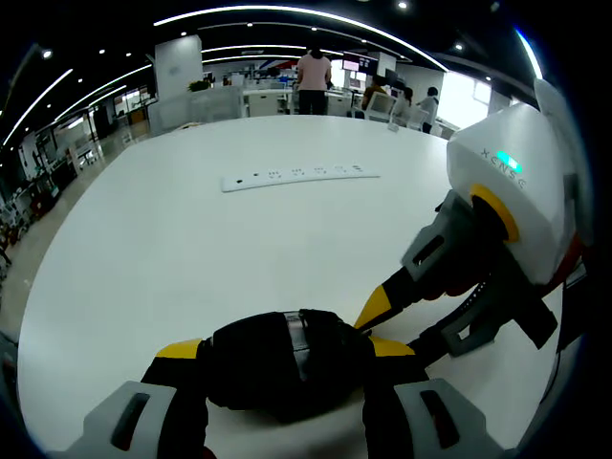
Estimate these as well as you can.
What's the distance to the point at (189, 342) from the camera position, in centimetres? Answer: 8.6 centimetres
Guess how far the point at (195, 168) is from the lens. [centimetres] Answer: 36.0 centimetres
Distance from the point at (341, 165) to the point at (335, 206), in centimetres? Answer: 15.8 centimetres
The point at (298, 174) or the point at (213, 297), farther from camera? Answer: the point at (298, 174)
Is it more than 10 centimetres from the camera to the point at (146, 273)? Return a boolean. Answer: true
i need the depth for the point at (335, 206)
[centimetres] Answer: 29.0 centimetres
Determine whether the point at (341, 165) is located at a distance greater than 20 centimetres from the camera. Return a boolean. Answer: true
